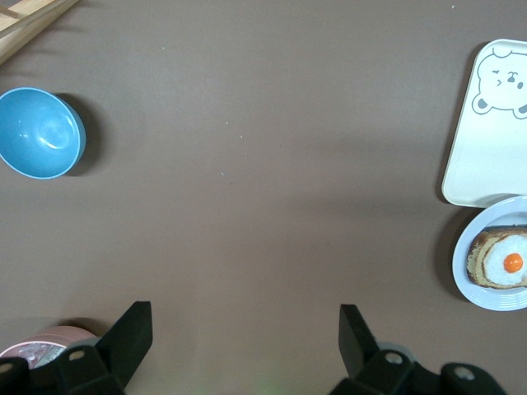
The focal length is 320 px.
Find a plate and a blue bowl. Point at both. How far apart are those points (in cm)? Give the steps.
Plate: at (483, 173), depth ≈ 55.0 cm
Blue bowl: at (43, 135), depth ≈ 51.3 cm
Offset across the image ≈ 74.2 cm
Depth offset = 55.0 − 51.3 = 3.7 cm
Total distance = √(offset across the image² + depth offset²) = √(74.2² + 3.7²) = 74.3 cm
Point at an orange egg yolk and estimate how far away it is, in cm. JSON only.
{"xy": [513, 263], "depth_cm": 54.0}
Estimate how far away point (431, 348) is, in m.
0.642
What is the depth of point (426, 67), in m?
0.507
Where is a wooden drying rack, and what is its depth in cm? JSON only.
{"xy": [28, 16], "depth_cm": 45.3}
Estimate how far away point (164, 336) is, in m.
0.629
